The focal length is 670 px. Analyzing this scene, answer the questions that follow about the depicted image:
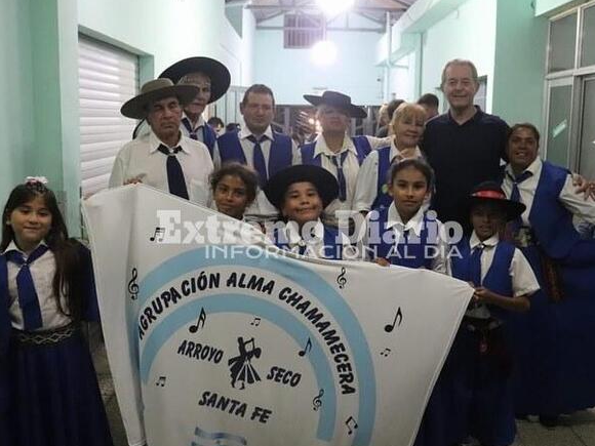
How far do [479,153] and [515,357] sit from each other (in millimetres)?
976

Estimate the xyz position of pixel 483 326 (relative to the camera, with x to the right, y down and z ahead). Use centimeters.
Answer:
(73, 40, 258)

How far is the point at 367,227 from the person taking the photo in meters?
2.74

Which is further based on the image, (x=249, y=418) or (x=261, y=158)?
(x=261, y=158)

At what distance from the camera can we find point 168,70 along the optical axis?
3563 mm

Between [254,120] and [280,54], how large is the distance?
53.2 ft

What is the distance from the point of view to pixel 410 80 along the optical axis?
44.6 ft

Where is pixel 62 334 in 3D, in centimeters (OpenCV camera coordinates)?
(-81, 38, 230)

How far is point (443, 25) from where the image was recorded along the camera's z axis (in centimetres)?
999

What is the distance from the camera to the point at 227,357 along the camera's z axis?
2254 mm

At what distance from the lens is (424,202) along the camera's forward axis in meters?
2.69

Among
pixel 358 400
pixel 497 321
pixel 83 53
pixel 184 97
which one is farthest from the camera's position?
pixel 83 53

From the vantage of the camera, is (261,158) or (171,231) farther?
(261,158)

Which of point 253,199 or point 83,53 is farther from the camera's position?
point 83,53

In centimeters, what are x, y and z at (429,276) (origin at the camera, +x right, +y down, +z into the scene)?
(43, 18, 218)

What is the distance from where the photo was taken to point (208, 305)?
2.25m

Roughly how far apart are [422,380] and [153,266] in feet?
3.20

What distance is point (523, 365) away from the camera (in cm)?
314

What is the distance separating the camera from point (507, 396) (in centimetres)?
267

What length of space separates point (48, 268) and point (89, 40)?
8.93 feet

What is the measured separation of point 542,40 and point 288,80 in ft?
42.0

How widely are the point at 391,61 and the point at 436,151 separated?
13.3 m

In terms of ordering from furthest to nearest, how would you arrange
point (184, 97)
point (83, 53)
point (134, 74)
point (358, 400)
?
point (134, 74) > point (83, 53) > point (184, 97) > point (358, 400)
